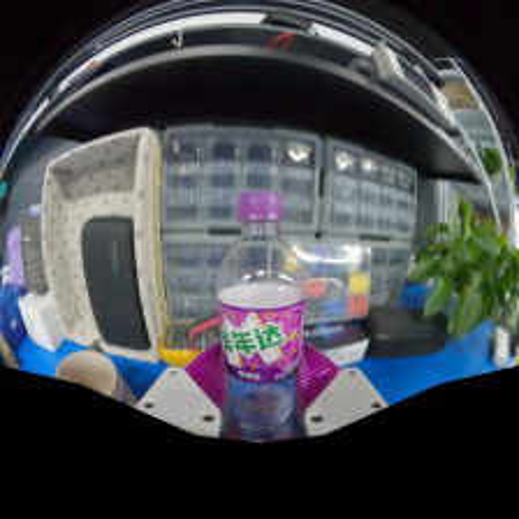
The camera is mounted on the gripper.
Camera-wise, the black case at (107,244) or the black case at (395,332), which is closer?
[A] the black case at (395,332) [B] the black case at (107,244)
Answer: B
